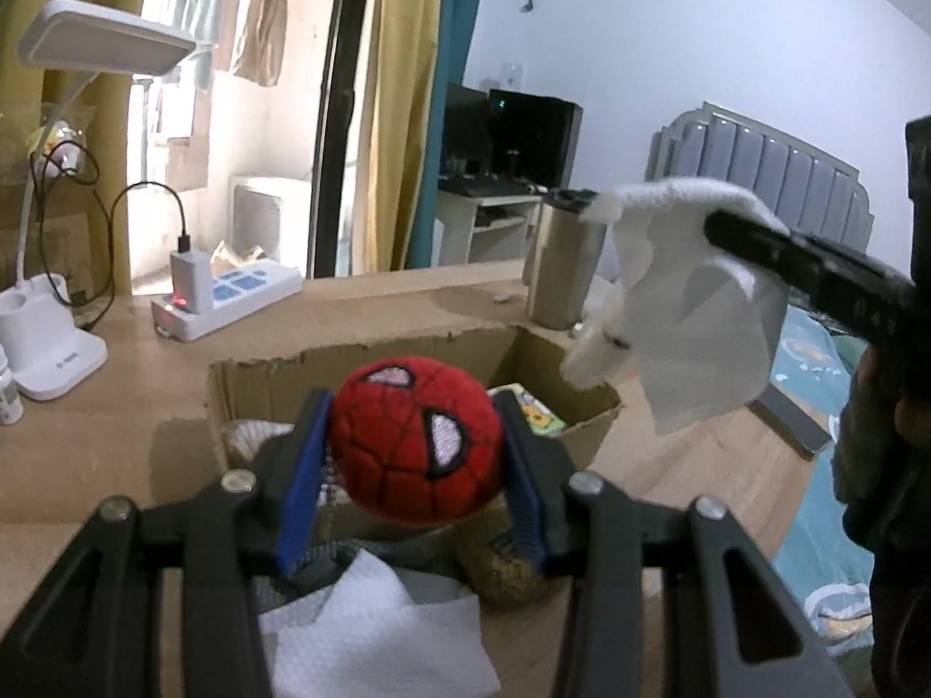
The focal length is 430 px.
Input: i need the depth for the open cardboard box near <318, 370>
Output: Roughly 290 mm from the viewpoint.
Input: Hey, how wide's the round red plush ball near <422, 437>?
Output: It's about 43 mm across.
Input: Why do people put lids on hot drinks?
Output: To keep heat in and prevent spills
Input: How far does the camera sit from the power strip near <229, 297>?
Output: Estimated at 440 mm.
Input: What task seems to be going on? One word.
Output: Tidying
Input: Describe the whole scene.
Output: A gripper holds a round red plush ball with a black web pattern in front of an open cardboard box on a wooden table. Around it are a white desk lamp, a power strip, a metal tumbler and white tissues, one of them held by another dark gripper at the right. Behind the table are curtains, a computer monitor and a bed with a grey headboard.
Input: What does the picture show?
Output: A black gripper holds a red plush ball near an open cardboard box on a wooden table in a bedroom.
